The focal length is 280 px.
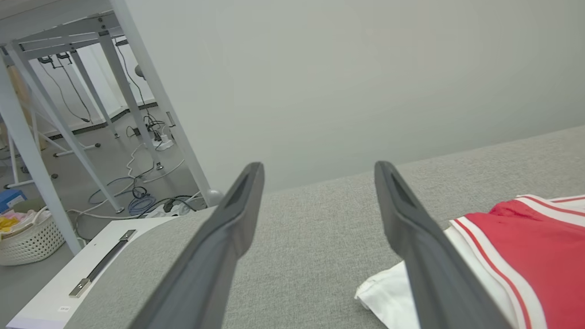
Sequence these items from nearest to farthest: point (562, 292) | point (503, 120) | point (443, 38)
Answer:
point (562, 292)
point (443, 38)
point (503, 120)

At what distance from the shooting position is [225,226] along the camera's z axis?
0.077 m

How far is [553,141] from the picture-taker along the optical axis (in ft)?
1.146

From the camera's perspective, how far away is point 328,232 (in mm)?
307

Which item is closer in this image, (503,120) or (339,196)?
(339,196)

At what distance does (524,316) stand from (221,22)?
1.864 ft

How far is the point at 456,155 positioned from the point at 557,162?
114 millimetres

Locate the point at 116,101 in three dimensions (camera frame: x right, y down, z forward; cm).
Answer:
(-169.7, -60.9, 271.9)

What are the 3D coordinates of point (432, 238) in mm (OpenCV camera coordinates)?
(36, 19, 69)

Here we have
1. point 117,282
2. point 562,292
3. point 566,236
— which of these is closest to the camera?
point 562,292

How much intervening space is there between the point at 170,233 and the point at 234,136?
0.276 metres

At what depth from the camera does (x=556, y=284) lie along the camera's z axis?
0.607 ft

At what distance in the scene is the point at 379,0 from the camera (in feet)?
1.546

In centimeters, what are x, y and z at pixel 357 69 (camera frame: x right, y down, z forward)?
(12.8, -18.8, 53.7)

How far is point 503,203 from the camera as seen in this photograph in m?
0.261

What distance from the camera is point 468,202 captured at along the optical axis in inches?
11.41

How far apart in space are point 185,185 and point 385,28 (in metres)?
1.119

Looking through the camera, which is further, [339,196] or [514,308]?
[339,196]

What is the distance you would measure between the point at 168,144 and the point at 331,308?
6.025 ft

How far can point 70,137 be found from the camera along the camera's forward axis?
1097 millimetres

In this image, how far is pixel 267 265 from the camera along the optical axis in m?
0.292

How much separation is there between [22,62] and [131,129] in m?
1.449

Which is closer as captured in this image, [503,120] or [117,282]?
[117,282]
